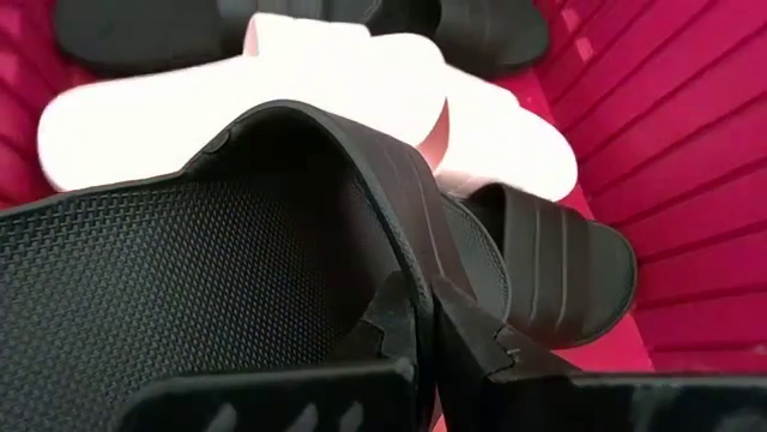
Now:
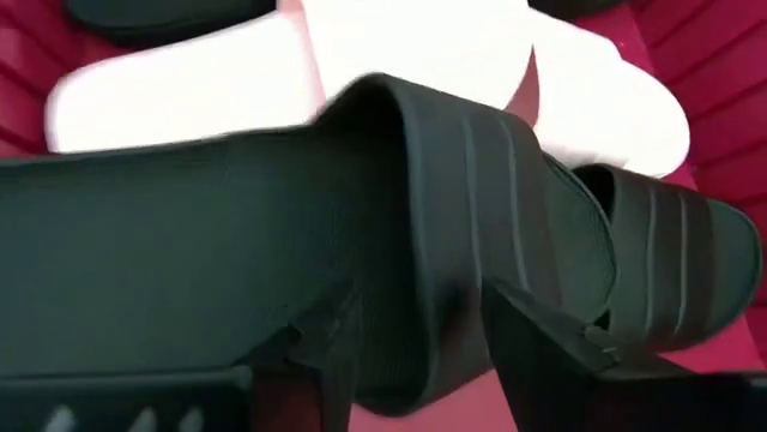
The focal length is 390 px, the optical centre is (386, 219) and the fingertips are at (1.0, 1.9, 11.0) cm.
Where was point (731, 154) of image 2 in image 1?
[610, 183]
